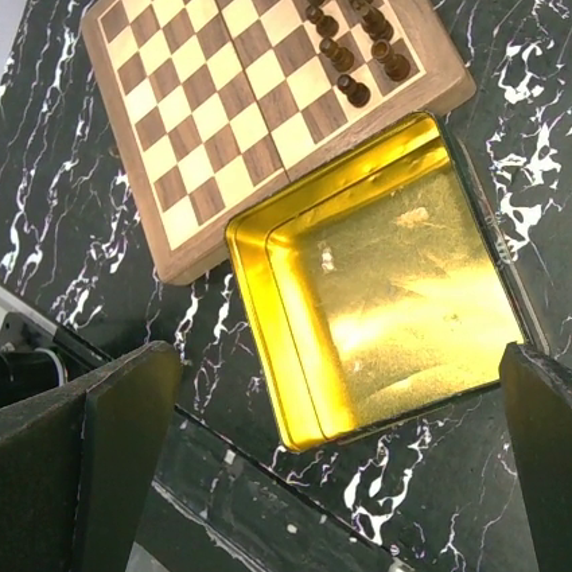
How far does the gold tin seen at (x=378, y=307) sit from the gripper fingertips (mm)?
261
The board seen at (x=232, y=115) sideways from the fingers: how far (mm)? Positive means right.
-92
